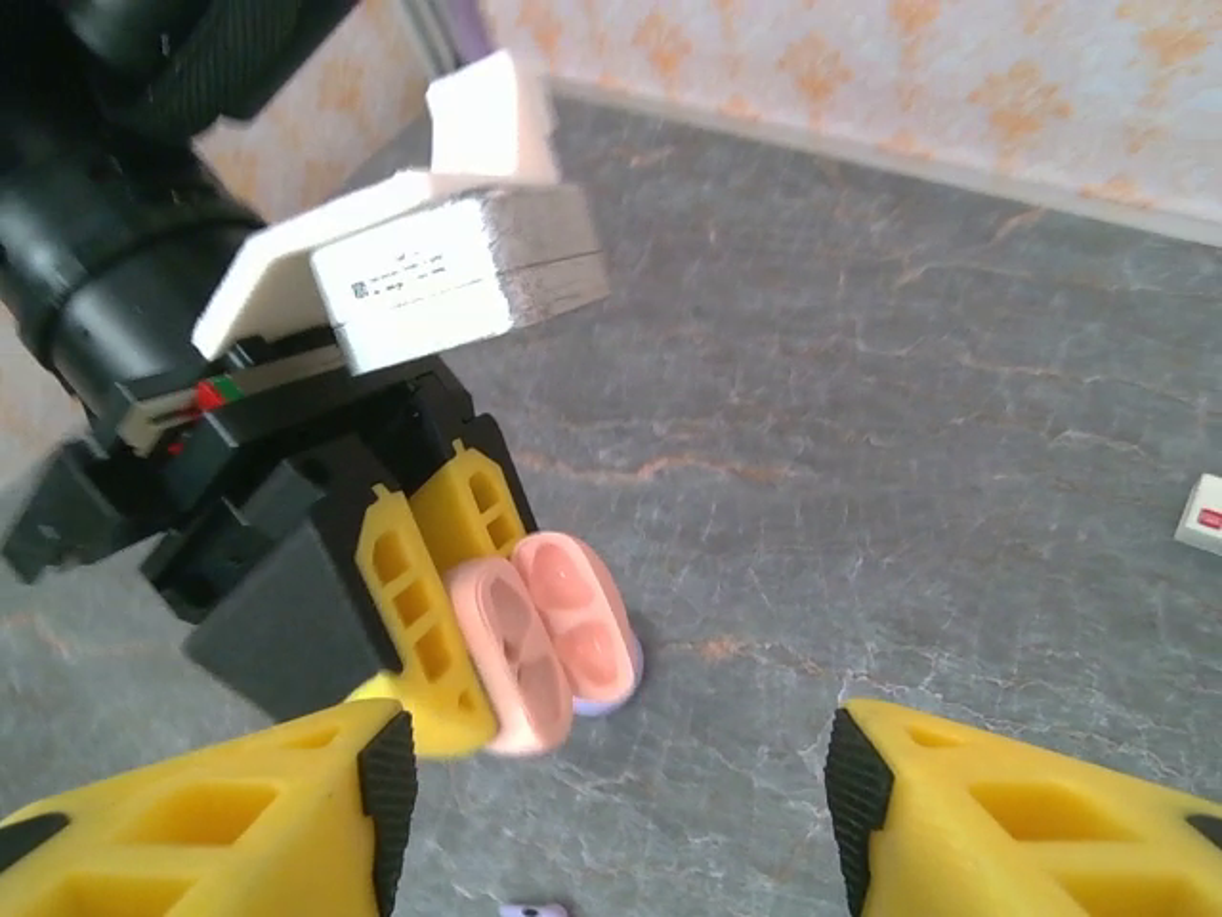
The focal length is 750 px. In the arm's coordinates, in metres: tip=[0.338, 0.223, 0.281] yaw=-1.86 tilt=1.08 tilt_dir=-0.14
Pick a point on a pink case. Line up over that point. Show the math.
Pink case: at (543, 648)
Spot straight below the gripper: (794, 895)
Offset right in the image: about -0.039 m
Offset up in the image: about 0.041 m
Image right, in the arm's axes = (cos(yaw), sin(yaw)) = (cos(-1.86), sin(-1.86)) = (-0.285, -0.958)
Image up, in the arm's axes = (-sin(yaw), cos(yaw)) = (0.958, -0.285)
Move = offset right * image right + offset up * image up = -0.039 * (-0.285, -0.958) + 0.041 * (0.958, -0.285) = (0.050, 0.026) m
Target = tip + move = (0.338, 0.223) + (0.050, 0.026) = (0.388, 0.249) m
Distance to move = sqrt(0.050^2 + 0.026^2) = 0.056 m
Lined up to begin with (within 0.02 m)? 0.056 >= 0.02, so no
